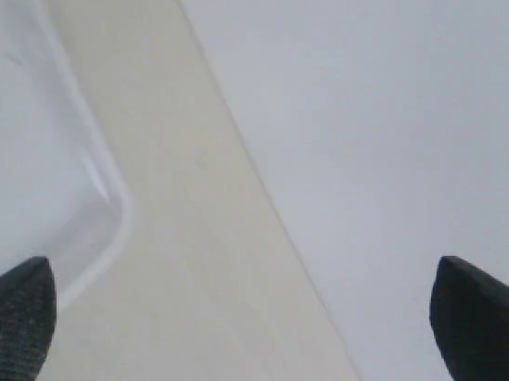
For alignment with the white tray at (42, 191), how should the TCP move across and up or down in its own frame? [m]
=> left 0.103 m, then down 0.021 m
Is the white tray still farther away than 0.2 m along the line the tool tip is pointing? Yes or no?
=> no
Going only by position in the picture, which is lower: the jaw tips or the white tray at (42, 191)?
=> the jaw tips
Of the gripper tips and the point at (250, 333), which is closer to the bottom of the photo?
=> the point at (250, 333)
